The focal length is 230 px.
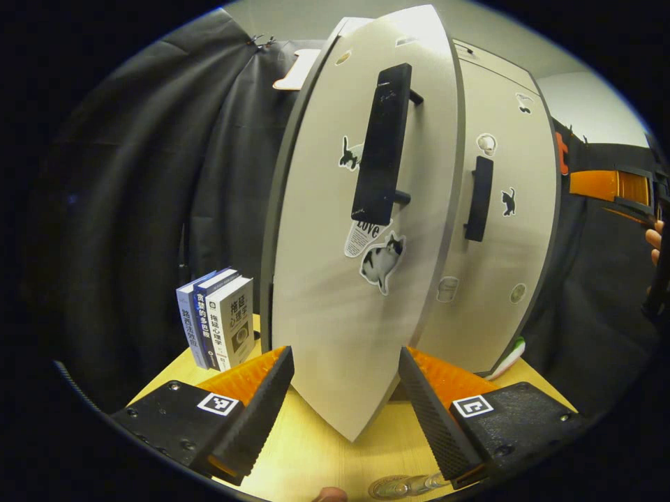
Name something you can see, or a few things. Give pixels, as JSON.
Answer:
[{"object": "counter", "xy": [315, 447]}, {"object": "long black handle", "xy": [382, 143]}]

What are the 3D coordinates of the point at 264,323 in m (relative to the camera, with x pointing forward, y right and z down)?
(0.360, -0.126, 0.144)

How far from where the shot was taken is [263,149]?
2.115 feet

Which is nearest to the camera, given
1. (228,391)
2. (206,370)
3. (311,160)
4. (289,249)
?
(228,391)

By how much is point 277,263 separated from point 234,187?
49.5cm

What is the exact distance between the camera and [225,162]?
0.635m

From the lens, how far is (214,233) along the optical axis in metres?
0.665

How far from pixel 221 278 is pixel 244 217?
31.0 cm

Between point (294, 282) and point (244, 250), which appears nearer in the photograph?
point (294, 282)

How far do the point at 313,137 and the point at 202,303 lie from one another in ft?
1.296

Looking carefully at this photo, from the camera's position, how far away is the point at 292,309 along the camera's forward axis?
0.287 metres

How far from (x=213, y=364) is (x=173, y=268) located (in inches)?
14.47

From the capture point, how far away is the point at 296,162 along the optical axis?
0.290m

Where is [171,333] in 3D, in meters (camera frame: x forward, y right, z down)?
(0.564, -0.570, 0.315)

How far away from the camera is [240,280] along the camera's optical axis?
50.6 centimetres

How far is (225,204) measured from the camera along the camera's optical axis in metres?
0.673

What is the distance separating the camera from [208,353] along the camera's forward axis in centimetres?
41.8

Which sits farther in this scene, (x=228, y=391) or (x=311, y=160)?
(x=311, y=160)
